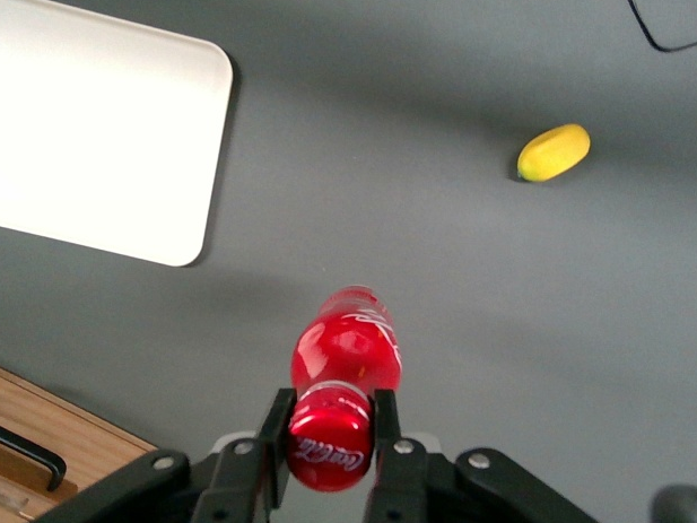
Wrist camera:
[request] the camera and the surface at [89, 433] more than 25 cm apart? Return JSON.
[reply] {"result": true}
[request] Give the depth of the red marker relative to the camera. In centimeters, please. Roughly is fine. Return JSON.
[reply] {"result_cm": null}
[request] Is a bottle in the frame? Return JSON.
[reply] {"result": true}
